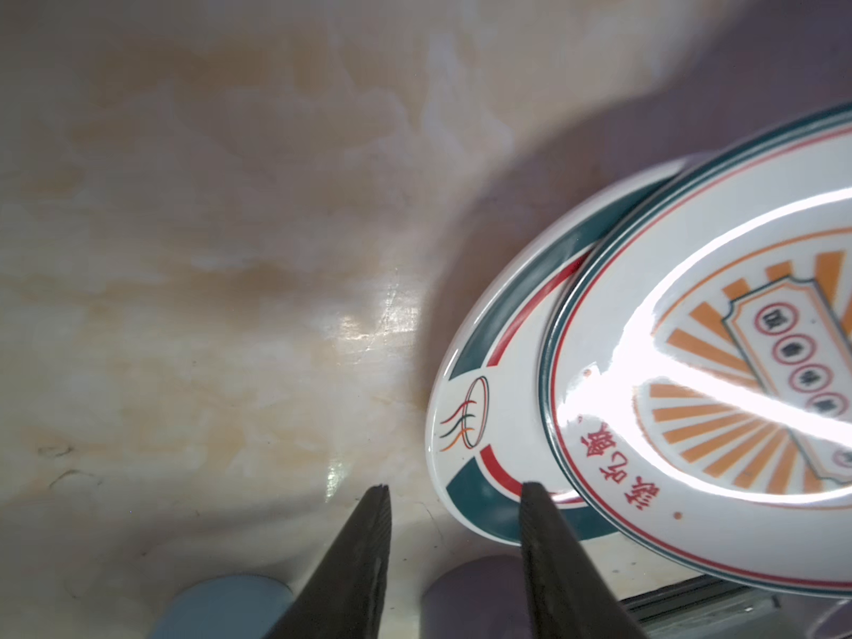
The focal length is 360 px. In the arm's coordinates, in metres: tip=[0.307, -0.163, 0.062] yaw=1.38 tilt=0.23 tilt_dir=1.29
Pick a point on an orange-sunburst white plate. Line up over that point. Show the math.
Orange-sunburst white plate: at (750, 362)
Where the gripper would land: (417, 382)
Offset right in the picture ~ 0.117 m
Offset up in the picture ~ 0.011 m
Picture right, in the arm's axes = (cos(yaw), sin(yaw)) = (cos(1.38), sin(1.38)) = (0.190, 0.982)
Picture up, in the arm's axes = (-sin(yaw), cos(yaw)) = (-0.982, 0.190)
Move = offset right * picture right + offset up * picture up = 0.117 * (0.190, 0.982) + 0.011 * (-0.982, 0.190) = (0.011, 0.117) m
Target = tip + move = (0.307, -0.163) + (0.011, 0.117) = (0.318, -0.046) m
Distance to move = sqrt(0.011**2 + 0.117**2) = 0.118 m
Already lined up (within 0.02 m)? 0.118 >= 0.02, so no
